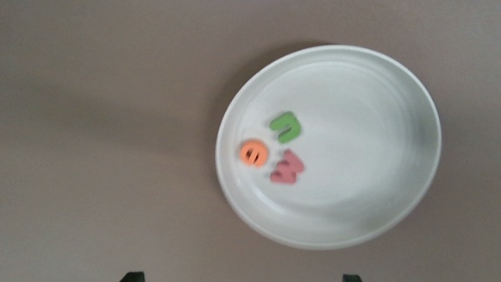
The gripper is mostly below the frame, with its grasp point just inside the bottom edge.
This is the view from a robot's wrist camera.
1. sideways move needed to align with the beige plate seen at [370, 125]? A rough figure will do.
right: 0.10 meters
2. How far should I advance the hand so its fingertips are level with the beige plate seen at [370, 125]? A rough figure will do.
roughly 0.15 meters
3. I'd like to know the vertical offset, gripper frame, from my fingers' line to the beige plate seen at [370, 125]. A rough figure will do.
up: 0.07 meters
